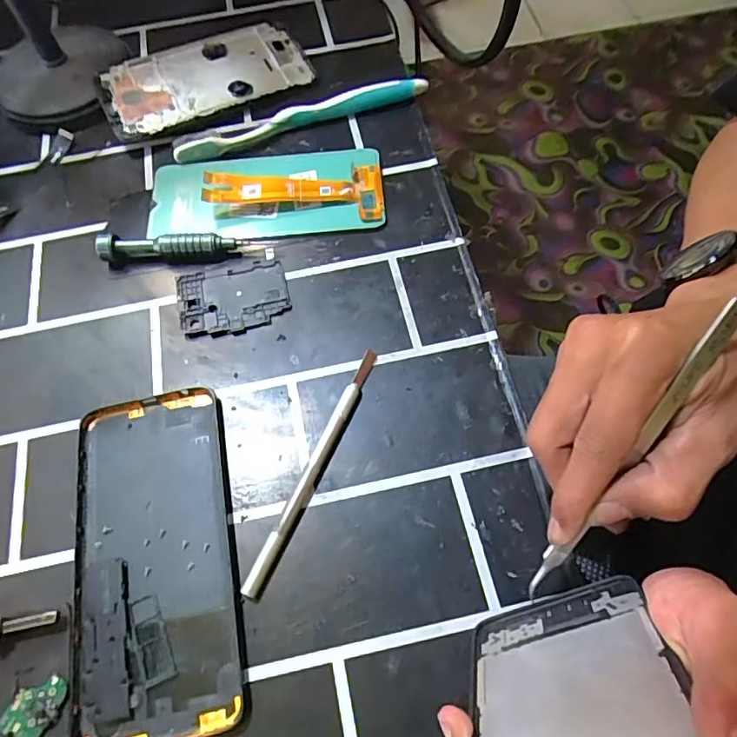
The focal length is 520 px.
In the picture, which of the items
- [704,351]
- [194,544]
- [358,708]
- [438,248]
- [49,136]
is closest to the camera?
[704,351]

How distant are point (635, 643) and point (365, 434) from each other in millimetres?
149

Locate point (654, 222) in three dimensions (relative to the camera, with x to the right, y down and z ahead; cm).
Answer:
(70.8, -36.1, 130.2)

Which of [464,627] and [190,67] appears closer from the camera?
[464,627]

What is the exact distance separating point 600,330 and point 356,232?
0.597 feet

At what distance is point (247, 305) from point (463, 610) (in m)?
0.205

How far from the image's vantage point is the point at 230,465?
0.915 feet

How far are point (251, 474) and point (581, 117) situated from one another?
1.600 meters

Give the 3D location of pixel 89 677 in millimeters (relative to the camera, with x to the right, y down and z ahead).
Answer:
(-125, 139, 235)

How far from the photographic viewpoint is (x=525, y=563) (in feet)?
0.825

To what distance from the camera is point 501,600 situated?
24.6 cm

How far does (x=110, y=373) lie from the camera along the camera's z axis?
30.6 cm

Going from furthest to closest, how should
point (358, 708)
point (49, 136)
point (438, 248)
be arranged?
point (49, 136) → point (438, 248) → point (358, 708)

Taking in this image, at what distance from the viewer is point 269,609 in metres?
0.247

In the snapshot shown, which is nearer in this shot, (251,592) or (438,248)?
(251,592)

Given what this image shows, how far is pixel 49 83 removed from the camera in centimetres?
38.0

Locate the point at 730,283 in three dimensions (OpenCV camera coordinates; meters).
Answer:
(0.167, -0.039, 0.242)

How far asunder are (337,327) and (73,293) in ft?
0.563

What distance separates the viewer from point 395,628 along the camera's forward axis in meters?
0.243

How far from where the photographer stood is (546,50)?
163.4cm

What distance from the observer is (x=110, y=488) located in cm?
27.5

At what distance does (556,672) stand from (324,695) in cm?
10.3

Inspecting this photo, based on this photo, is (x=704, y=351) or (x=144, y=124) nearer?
(x=704, y=351)
